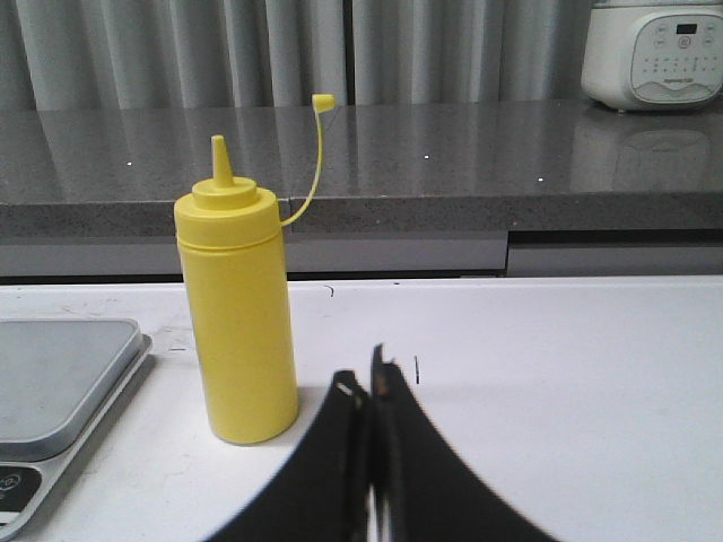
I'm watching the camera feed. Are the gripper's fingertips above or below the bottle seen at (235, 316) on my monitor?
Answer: The gripper's fingertips appear below the bottle seen at (235, 316) in the picture.
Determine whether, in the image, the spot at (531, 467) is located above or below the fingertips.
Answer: The spot at (531, 467) appears below the fingertips in the image.
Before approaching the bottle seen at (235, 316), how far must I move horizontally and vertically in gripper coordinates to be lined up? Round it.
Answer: Move 8 cm to the left and 8 cm down.
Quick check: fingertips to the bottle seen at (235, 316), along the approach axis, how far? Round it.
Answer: Around 20 cm forward.
